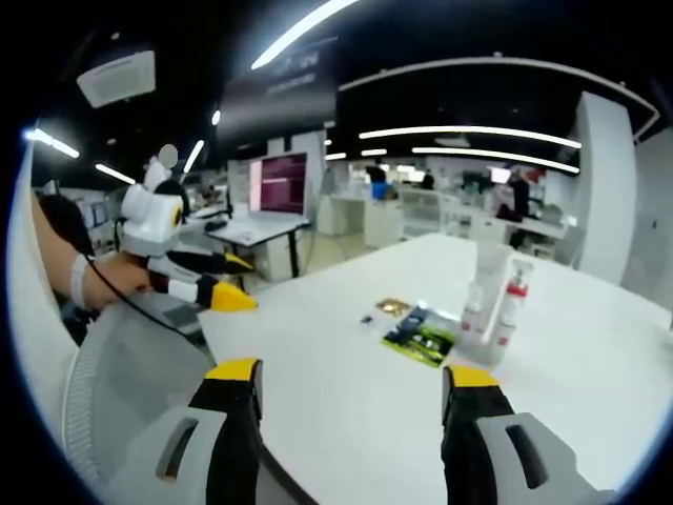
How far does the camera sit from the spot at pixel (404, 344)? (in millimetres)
359 mm

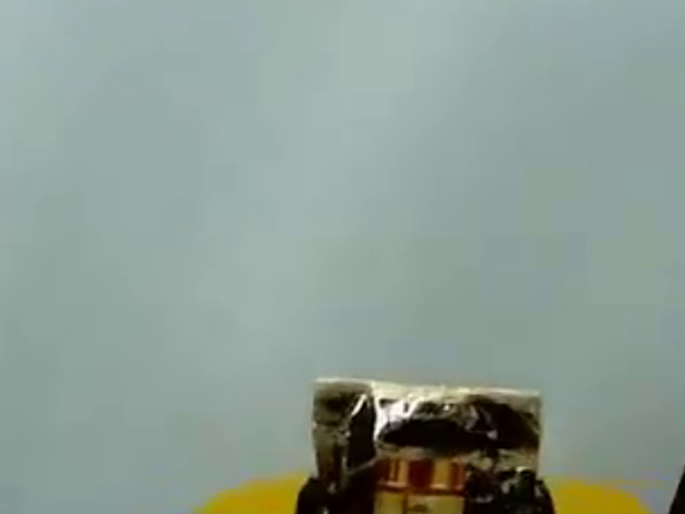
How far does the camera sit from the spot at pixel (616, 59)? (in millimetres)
149 mm

